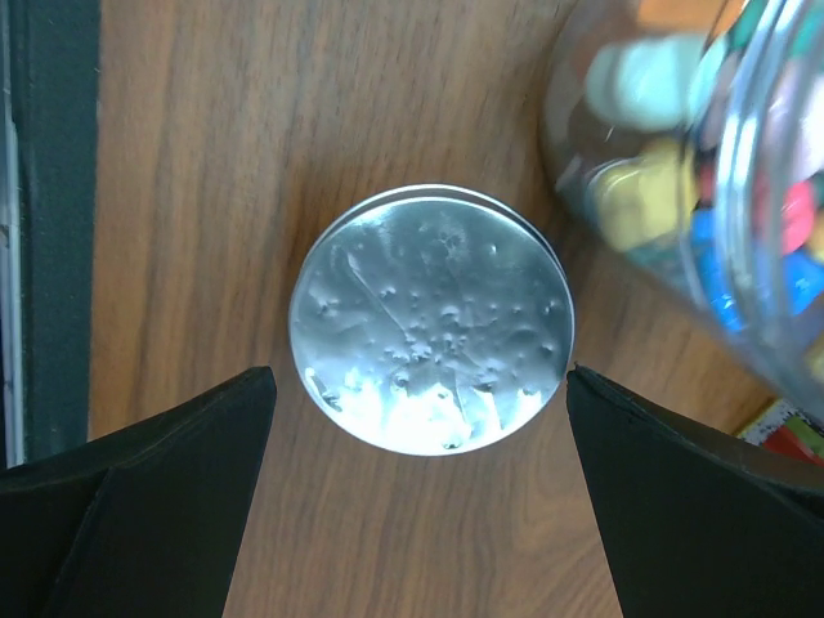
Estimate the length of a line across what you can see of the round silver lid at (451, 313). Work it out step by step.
Real size ≈ 8.2 cm
Edge pixels: (295, 366), (564, 276)
Size in pixels = √((564 - 295)² + (366 - 276)²) = 284 px
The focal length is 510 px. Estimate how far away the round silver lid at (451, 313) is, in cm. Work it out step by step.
Depth = focal length · real size / size in pixels = 510 · 8.2 / 284 = 14.7 cm
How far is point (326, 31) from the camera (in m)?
0.129
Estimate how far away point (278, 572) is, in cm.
20.5
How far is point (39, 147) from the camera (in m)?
0.143
